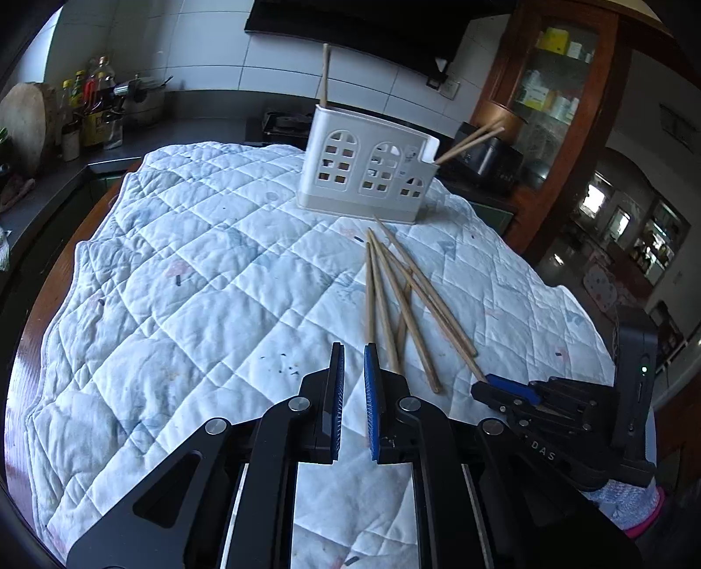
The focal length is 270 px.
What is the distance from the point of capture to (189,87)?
70.2 centimetres

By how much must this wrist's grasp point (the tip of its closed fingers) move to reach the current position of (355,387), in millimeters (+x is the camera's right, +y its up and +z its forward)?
(2, -42, 59)

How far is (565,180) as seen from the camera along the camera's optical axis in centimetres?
81.3

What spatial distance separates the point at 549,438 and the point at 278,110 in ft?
3.96

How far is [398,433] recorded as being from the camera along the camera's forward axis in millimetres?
71

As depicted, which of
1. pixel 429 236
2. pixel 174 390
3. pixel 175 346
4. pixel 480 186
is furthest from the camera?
pixel 480 186

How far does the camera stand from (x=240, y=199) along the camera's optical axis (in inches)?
13.44

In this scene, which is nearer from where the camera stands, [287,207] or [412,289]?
[412,289]

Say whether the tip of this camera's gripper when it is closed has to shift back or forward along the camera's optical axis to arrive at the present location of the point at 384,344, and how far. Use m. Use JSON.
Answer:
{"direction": "forward", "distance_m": 0.096}

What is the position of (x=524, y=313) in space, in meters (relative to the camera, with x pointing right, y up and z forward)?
(0.245, -0.044, 0.331)

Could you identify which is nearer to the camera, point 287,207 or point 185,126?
point 287,207

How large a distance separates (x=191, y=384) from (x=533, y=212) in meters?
1.30

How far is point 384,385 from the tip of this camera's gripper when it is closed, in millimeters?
40

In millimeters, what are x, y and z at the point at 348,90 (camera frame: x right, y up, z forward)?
(-24, 833, 955)

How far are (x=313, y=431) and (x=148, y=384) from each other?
145 mm

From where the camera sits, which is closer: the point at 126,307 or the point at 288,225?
the point at 126,307

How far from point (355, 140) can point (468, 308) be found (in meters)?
0.25

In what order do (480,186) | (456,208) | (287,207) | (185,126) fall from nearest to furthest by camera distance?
(287,207) < (456,208) < (185,126) < (480,186)

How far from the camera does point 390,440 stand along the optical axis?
68mm

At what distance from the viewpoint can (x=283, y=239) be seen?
298mm

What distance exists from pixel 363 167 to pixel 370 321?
0.21 metres

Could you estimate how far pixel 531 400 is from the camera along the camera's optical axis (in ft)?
0.57

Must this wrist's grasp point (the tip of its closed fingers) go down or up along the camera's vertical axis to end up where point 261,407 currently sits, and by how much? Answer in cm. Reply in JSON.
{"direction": "down", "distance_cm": 4.7}

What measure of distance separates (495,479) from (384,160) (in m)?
0.36

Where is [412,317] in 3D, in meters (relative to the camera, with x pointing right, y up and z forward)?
(0.055, -0.033, 0.249)

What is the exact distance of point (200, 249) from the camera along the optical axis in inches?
9.78

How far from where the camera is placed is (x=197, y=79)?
27.30 inches
